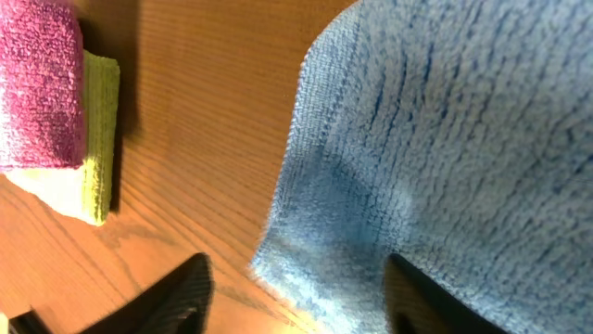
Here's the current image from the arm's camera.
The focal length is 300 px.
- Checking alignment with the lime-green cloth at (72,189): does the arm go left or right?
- left
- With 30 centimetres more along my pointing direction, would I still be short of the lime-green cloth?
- no
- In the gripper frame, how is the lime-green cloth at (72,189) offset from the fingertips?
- left by 17.0 centimetres; down by 4.0 centimetres; forward by 12.6 centimetres
